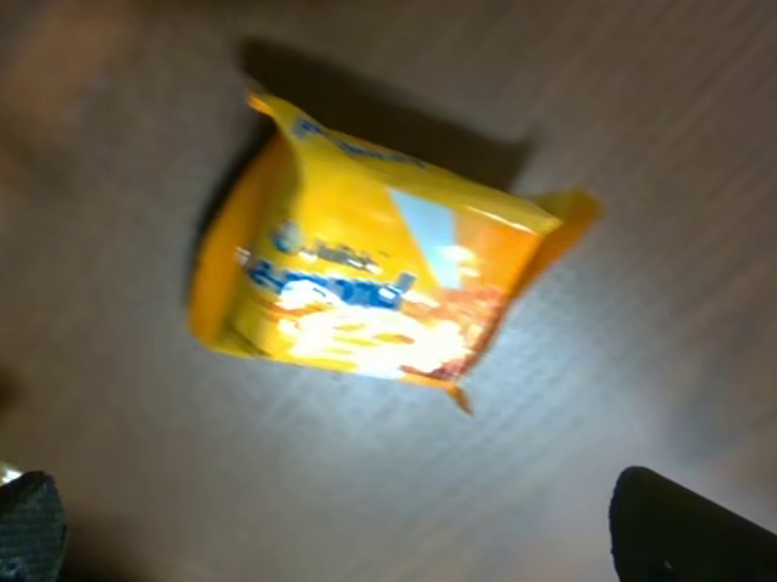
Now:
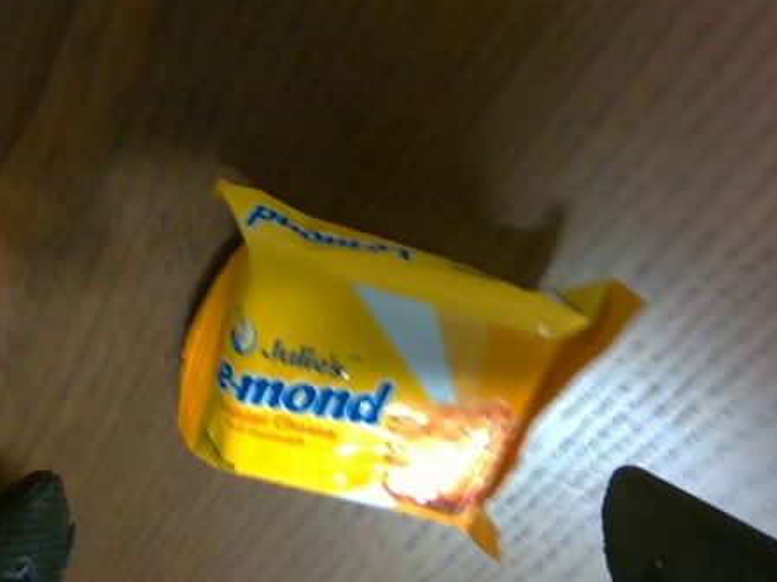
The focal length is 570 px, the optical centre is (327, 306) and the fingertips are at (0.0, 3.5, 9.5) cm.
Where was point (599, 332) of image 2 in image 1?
[567, 231]
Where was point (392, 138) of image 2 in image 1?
[403, 59]
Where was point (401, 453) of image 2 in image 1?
[411, 333]
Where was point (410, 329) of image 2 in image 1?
[431, 229]
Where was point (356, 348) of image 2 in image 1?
[386, 245]
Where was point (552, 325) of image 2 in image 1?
[536, 225]
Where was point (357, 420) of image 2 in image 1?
[381, 306]
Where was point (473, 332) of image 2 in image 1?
[479, 231]
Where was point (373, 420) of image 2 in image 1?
[394, 306]
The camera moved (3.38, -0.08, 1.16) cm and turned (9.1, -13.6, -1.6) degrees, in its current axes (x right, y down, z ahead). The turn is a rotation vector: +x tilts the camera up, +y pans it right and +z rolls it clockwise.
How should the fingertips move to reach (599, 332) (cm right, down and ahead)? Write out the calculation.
Same point in image 1: (567, 231)
Lens distortion: small
Without the rotation = (567, 231) rotated by (-9.1, 13.6, 1.6) degrees = (746, 328)
Shift in x = 746 − 599 = 147 px
Pixels from centre = 746 − 327 = 419 px
Depth = (focal length × move right − pixels from centre × move ahead) ÷ shift = (570 × 3.38 − 419 × 1.16) ÷ 147 = (1926.6 − 486.04) ÷ 147 = 1440.56 ÷ 147 = 9.8 cm
Right of the camera = (x − centre x) × depth ÷ focal length = (599 − 327) × 9.8 ÷ 570 = 4.7 cm
Down from the camera = (y − centre y) × depth ÷ focal length = (332 − 306) × 9.8 ÷ 570 = 0.4 cm
From the fingertips = (right, down, depth) − fingertips = (4.7, 0.4, 9.8) − (0.0, 3.5, 9.5) = (4.7, -3.1, 0.3) cm
Between the fingers? no
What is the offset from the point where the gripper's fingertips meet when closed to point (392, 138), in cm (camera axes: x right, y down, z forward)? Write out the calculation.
Same point in image 1: (403, 59)
Lens distortion: small
Without the rotation = (403, 59) rotated by (-9.1, 13.6, 1.6) degrees = (546, 153)
Shift in x = 546 − 392 = 154 px
Pixels from centre = 546 − 327 = 219 px
Depth = (focal length × move right − pixels from centre × move ahead) ÷ shift = (570 × 3.38 − 219 × 1.16) ÷ 154 = (1926.6 − 254.04) ÷ 154 = 1672.56 ÷ 154 = 10.9 cm
Right of the camera = (x − centre x) × depth ÷ focal length = (392 − 327) × 10.9 ÷ 570 = 1.2 cm
Down from the camera = (y − centre y) × depth ÷ focal length = (138 − 306) × 10.9 ÷ 570 = -3.2 cm
From the fingertips = (right, down, depth) − fingertips = (1.2, -3.2, 10.9) − (0.0, 3.5, 9.5) = (1.2, -6.7, 1.4) cm
Between the fingers? no
